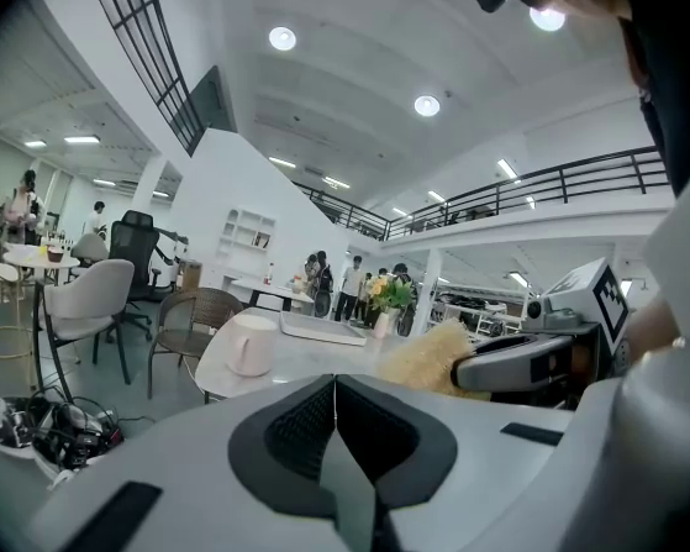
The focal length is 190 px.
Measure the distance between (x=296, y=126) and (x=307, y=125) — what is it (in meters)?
0.366

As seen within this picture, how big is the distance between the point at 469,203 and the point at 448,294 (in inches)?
85.61

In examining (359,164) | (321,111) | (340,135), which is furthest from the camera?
(359,164)

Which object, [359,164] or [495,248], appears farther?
[359,164]

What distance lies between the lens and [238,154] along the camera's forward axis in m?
3.190

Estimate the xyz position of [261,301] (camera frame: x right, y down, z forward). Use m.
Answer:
(-1.630, 0.499, 3.393)

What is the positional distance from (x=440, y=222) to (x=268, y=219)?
3891 millimetres

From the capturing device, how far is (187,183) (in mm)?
2797

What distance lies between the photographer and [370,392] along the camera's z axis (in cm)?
8.3

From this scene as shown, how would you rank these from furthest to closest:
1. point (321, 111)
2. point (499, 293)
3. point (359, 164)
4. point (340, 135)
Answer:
point (359, 164)
point (340, 135)
point (321, 111)
point (499, 293)

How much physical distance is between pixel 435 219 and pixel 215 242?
4.998m

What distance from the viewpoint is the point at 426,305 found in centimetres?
387.5

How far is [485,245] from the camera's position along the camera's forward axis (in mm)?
3078

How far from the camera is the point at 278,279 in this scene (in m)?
3.513

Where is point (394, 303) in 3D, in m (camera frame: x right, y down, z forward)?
(0.221, 0.120, 0.816)

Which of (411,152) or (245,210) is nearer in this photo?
(245,210)

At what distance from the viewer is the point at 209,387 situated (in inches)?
8.11

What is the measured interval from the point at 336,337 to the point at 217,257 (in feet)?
11.203

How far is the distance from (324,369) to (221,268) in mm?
3419

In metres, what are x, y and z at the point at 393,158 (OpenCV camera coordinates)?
(1.474, -3.533, 5.082)

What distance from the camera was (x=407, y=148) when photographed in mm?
4573

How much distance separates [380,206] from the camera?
5932 mm

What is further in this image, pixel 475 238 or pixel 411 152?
pixel 411 152
